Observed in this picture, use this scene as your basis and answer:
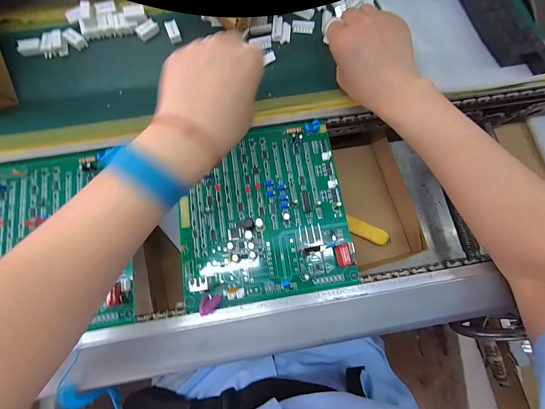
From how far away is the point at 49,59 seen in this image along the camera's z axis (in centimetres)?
32.4

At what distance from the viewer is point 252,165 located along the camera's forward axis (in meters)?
0.299

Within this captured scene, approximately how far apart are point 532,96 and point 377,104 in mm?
243

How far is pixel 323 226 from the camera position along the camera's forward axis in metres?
0.284

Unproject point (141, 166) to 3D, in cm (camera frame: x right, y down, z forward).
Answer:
(-8.0, -2.3, 16.1)

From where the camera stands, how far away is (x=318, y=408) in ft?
0.726

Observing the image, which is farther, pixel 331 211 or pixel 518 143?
pixel 518 143

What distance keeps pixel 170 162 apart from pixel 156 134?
21 millimetres

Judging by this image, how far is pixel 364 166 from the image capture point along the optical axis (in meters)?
0.419

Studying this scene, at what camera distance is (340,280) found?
270 mm

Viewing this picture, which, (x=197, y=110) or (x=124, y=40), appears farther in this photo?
(x=124, y=40)

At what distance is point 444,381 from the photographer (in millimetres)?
523

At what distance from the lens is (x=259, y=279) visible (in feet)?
0.887

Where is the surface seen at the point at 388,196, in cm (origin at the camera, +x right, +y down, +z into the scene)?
(17.4, -1.1, 39.8)

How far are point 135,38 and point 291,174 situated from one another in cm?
26.7

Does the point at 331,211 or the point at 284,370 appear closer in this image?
the point at 331,211

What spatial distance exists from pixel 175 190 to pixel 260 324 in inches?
6.15

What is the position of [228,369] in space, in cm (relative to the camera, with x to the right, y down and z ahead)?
(-5.9, 22.4, 35.9)

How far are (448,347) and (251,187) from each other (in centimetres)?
51.9

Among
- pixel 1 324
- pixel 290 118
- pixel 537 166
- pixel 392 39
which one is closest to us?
pixel 1 324

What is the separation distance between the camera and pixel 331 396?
0.235 meters

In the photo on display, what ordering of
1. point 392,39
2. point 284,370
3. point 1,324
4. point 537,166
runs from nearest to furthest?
point 1,324, point 392,39, point 284,370, point 537,166

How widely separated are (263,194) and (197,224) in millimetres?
77
